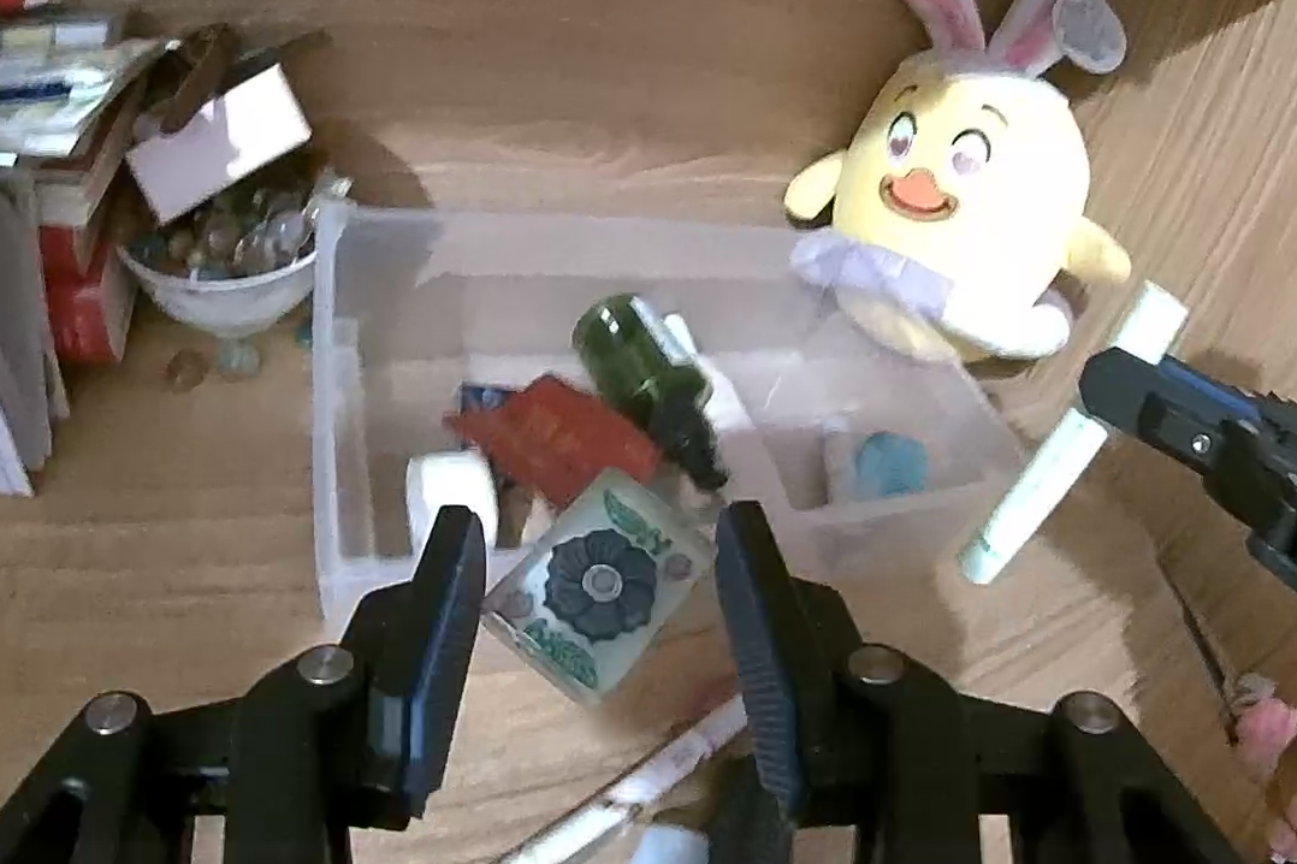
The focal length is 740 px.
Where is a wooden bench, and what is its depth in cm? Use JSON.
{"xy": [123, 621], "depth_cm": 20.1}
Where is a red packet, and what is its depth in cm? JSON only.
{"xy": [562, 435], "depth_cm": 25.6}
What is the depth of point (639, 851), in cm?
18.0
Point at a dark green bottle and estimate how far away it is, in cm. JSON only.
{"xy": [646, 374], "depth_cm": 29.8}
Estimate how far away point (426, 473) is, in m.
0.233
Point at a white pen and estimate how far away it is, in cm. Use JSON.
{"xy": [604, 808], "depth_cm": 18.9}
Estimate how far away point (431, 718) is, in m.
0.074
